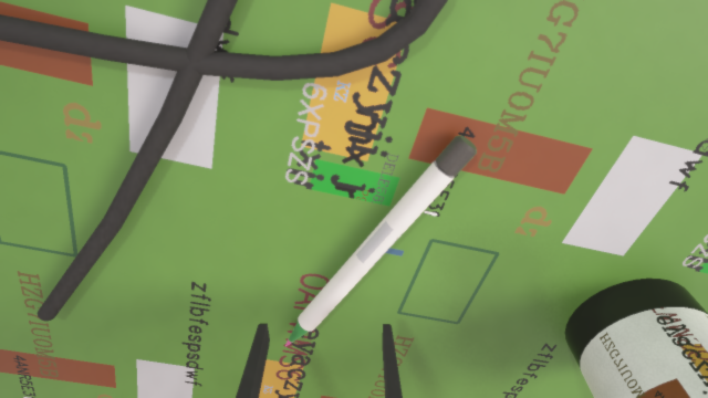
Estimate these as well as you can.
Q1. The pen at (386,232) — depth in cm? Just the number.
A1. 14.6

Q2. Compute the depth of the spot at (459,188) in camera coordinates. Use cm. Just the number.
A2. 14.6

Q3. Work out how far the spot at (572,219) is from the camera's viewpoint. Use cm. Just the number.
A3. 15.3

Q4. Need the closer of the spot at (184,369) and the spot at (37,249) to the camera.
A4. spot at (37,249)

